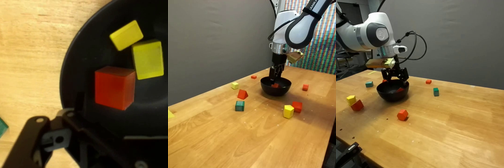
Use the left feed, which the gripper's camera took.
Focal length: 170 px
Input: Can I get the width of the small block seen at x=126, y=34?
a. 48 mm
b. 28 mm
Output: b
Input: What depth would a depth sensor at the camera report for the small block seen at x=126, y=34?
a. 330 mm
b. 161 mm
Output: b
